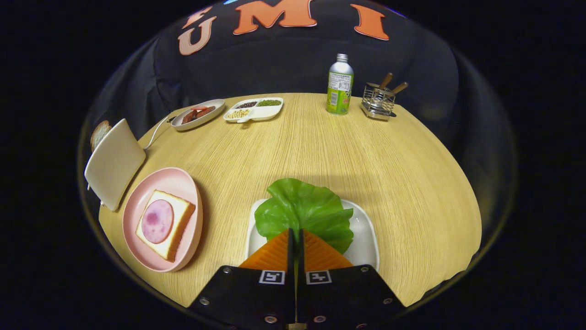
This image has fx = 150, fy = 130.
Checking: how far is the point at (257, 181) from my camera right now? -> Approximately 22.0 cm.
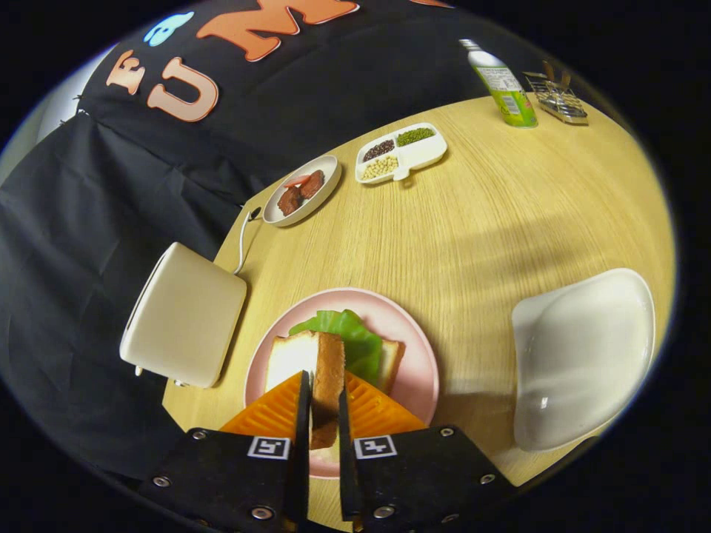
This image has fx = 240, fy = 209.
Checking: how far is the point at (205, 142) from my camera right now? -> Approximately 69.2 cm.
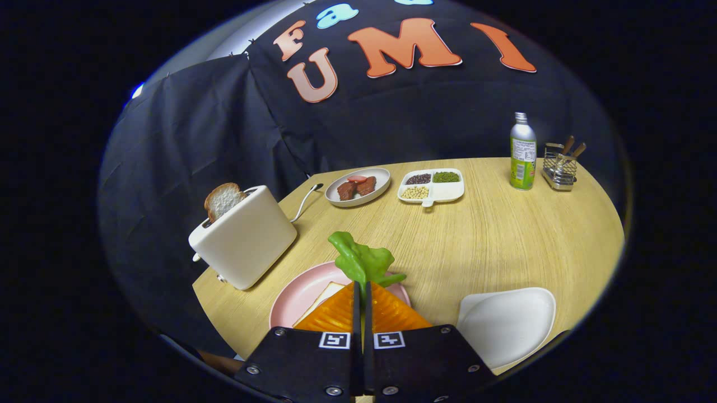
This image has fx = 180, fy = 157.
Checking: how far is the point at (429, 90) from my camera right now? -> Approximately 48.1 cm.
